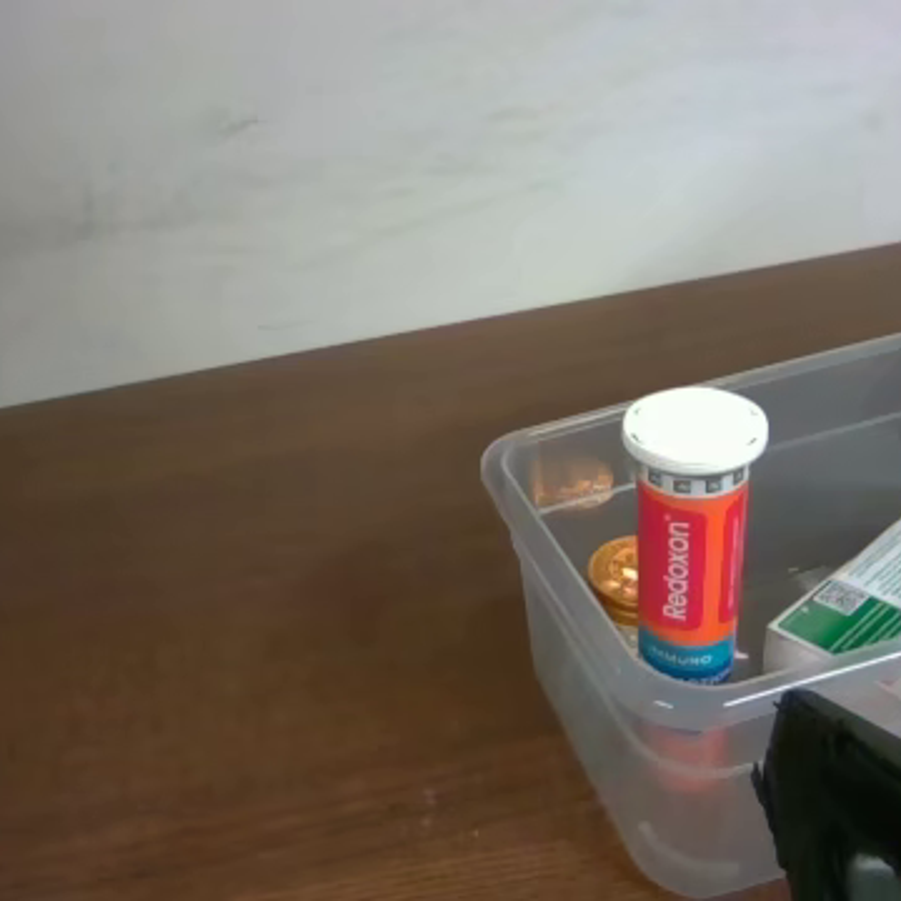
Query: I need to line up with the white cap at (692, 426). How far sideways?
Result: 8.0 cm right.
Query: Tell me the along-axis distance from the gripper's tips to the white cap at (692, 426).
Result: 11.8 cm.
